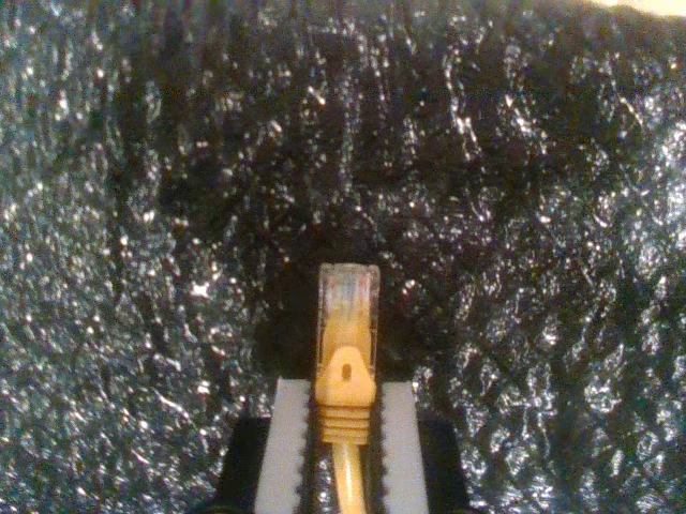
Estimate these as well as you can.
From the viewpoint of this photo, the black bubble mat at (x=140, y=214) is 13.5 centimeters away.
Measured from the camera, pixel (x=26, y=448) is 15.5 centimeters away.
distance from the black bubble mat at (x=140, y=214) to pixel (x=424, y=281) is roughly 6.1 centimeters
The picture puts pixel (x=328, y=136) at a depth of 12.8 centimeters.
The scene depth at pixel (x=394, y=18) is 12.1 centimeters.
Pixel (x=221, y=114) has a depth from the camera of 12.6 centimeters.
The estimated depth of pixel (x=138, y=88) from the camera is 12.5 centimeters.
